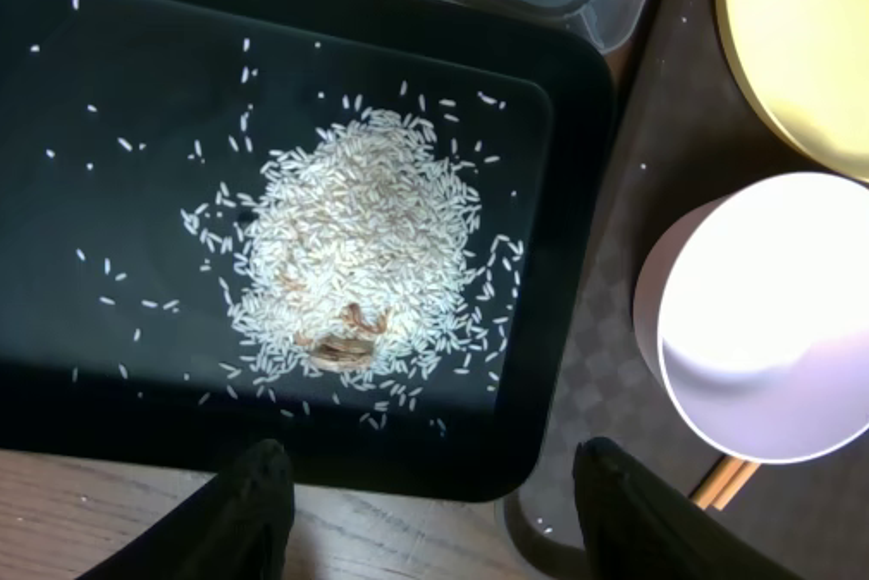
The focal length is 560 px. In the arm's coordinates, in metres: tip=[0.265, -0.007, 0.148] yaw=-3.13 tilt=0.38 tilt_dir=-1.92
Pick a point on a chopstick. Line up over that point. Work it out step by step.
Chopstick: pixel (718, 482)
Spot straight below the gripper: (379, 313)
Gap right in the picture ≈ 0.168 m
Gap up in the picture ≈ -0.088 m
Picture right, in the arm's axes = (cos(yaw), sin(yaw)) = (cos(-3.13), sin(-3.13)) = (-1.000, -0.012)
Picture up, in the arm's axes = (-sin(yaw), cos(yaw)) = (0.012, -1.000)
Move = gap right * picture right + gap up * picture up = 0.168 * (-1.000, -0.012) + (-0.088) * (0.012, -1.000) = (-0.169, 0.086) m
Goal = tip + move = (0.265, -0.007) + (-0.169, 0.086) = (0.096, 0.079) m
Length of the move = sqrt((-0.169)^2 + 0.086^2) = 0.190 m
Lined up before moving (within 0.02 m)? 0.190 >= 0.02, so no
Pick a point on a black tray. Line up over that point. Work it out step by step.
Black tray: pixel (143, 55)
Spot straight below the gripper: (379, 313)
Gap right in the picture ≈ -0.094 m
Gap up in the picture ≈ 0.104 m
Picture right, in the arm's axes = (cos(yaw), sin(yaw)) = (cos(-3.13), sin(-3.13)) = (-1.000, -0.012)
Picture up, in the arm's axes = (-sin(yaw), cos(yaw)) = (0.012, -1.000)
Move = gap right * picture right + gap up * picture up = -0.094 * (-1.000, -0.012) + 0.104 * (0.012, -1.000) = (0.095, -0.103) m
Goal = tip + move = (0.265, -0.007) + (0.095, -0.103) = (0.360, -0.110) m
Length of the move = sqrt(0.095^2 + (-0.103)^2) = 0.140 m
Lined up before moving (within 0.02 m)? 0.140 >= 0.02, so no
